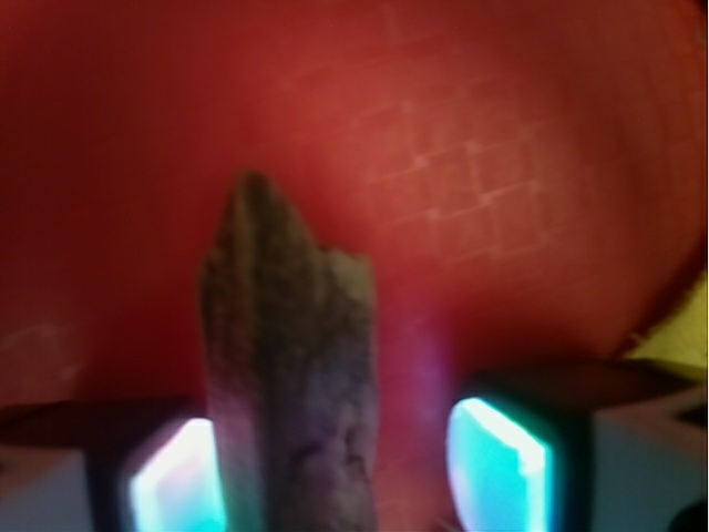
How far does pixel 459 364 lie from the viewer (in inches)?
2.41

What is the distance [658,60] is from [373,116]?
1.91 inches

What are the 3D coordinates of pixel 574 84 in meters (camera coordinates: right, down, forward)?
(0.036, -0.029, 0.053)

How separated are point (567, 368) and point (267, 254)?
0.051 m

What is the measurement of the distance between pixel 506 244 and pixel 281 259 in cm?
3.5

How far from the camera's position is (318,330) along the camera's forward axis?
4.7 centimetres

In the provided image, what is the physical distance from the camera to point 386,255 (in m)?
0.057

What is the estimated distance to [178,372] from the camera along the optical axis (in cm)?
6.0

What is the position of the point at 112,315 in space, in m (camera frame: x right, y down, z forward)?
(-0.036, 0.007, 0.058)

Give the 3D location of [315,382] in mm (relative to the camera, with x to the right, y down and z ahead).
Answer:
(-3, 15, 48)

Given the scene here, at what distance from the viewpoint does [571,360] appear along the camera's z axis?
2.42 inches

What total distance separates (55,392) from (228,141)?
0.173 feet

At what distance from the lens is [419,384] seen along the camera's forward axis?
0.062m

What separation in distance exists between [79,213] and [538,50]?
2.93 inches

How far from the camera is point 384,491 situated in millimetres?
66

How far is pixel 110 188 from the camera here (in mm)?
54

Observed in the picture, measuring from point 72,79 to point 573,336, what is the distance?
0.296ft

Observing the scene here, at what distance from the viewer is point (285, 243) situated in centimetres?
4.6
